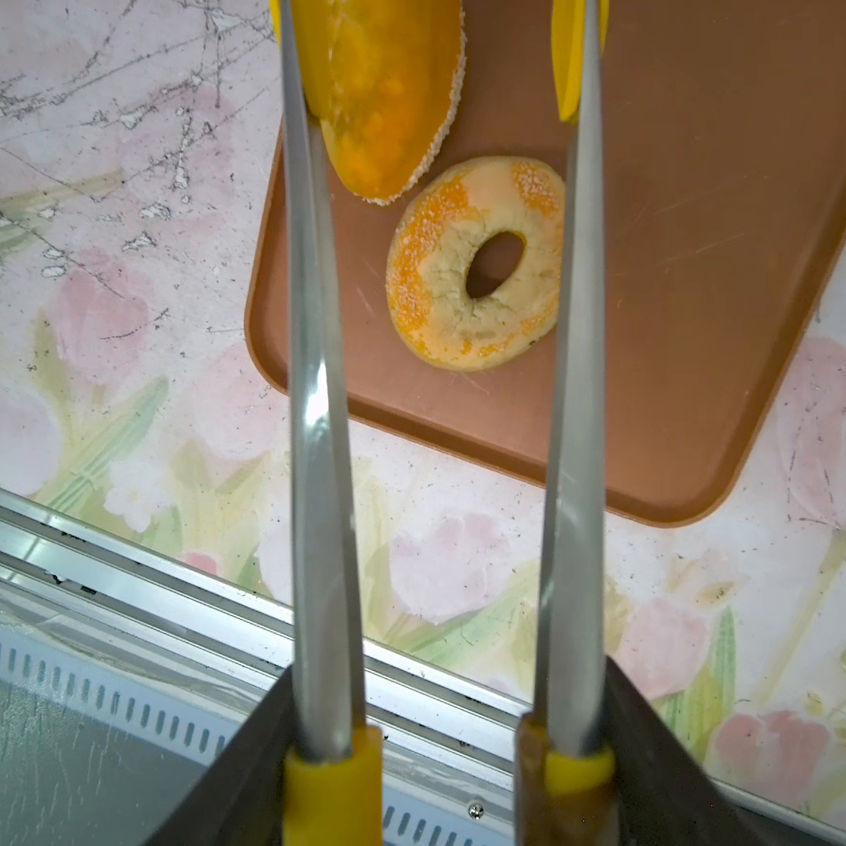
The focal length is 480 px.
The brown tray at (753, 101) is the target. How far do I shift sideways and vertically to align, in inches? 5.6 right, 4.4 up
Approach-axis distance from fingertips to the brown tray, please. [inches] 7.7
